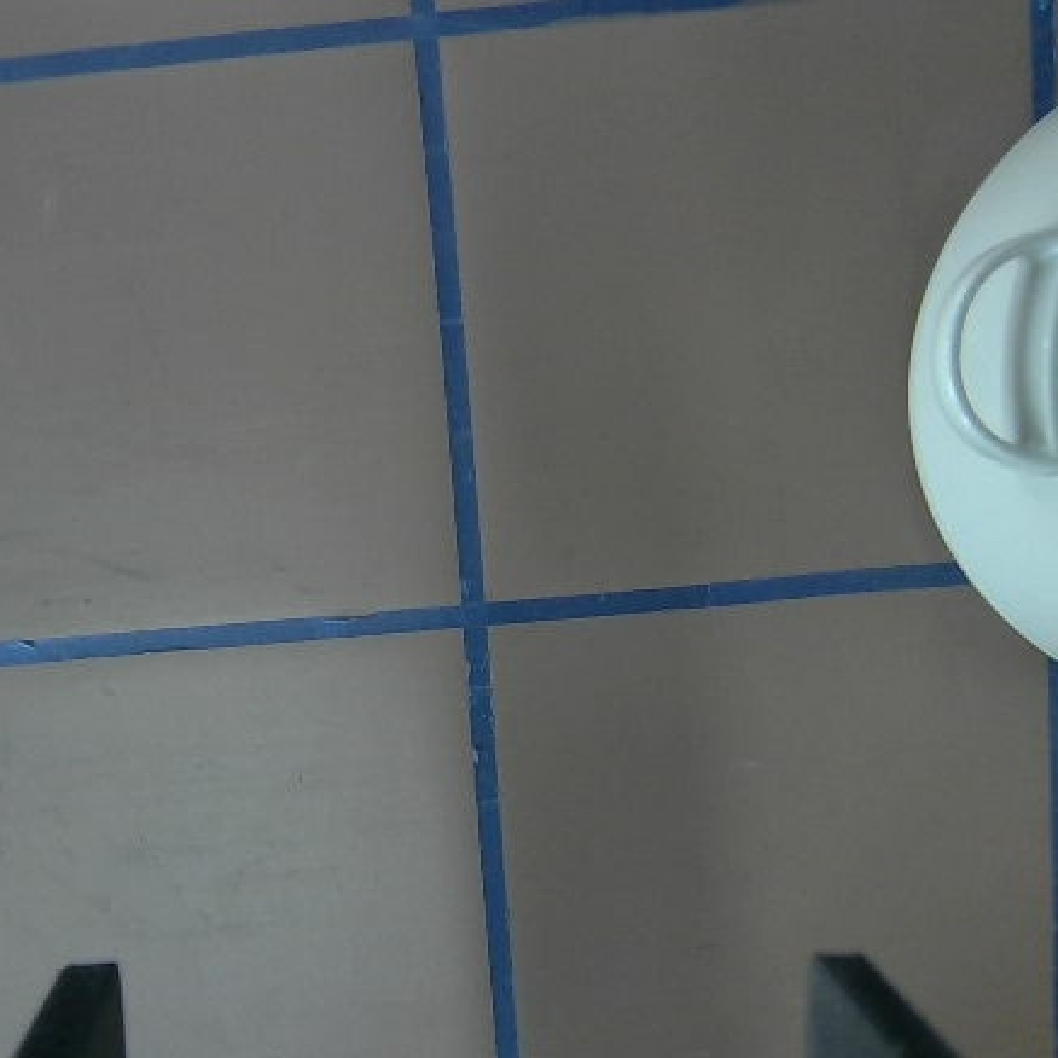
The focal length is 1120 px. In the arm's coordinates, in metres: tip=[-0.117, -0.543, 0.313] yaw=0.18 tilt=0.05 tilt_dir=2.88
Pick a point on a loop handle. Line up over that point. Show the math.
Loop handle: pixel (1003, 353)
Going straight down, the gripper lands at: (430, 656)
Gap right in the picture ≈ 0.178 m
Gap up in the picture ≈ 0.112 m
Picture right, in the arm's axes = (cos(yaw), sin(yaw)) = (cos(0.18), sin(0.18)) = (0.984, 0.179)
Picture up, in the arm's axes = (-sin(yaw), cos(yaw)) = (-0.179, 0.984)
Move = gap right × picture right + gap up × picture up = 0.178 × (0.984, 0.179) + 0.112 × (-0.179, 0.984) = (0.155, 0.142) m
Target = tip + move = (-0.117, -0.543) + (0.155, 0.142) = (0.038, -0.401) m
Length of the move = √(0.155² + 0.142²) = 0.210 m
Lined up already (within 0.02 m)? 0.210 ≥ 0.02, so no
